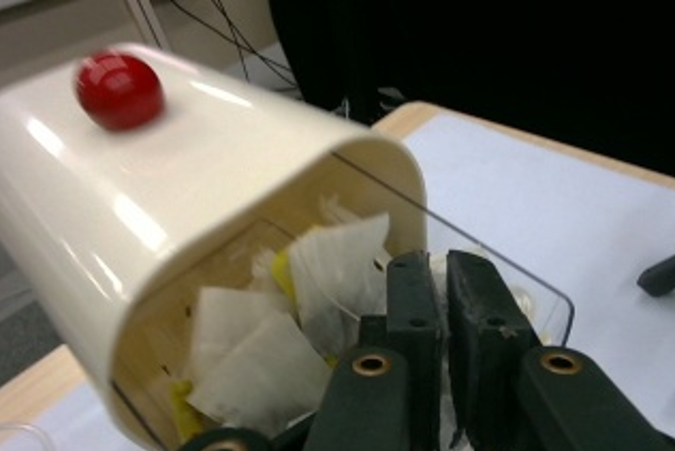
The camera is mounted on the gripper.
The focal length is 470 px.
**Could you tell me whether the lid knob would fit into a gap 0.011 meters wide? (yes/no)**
no

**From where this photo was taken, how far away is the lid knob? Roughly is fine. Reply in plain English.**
Looks like 0.15 meters.

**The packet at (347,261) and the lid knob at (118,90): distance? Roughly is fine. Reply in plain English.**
About 0.09 meters, straight-line.

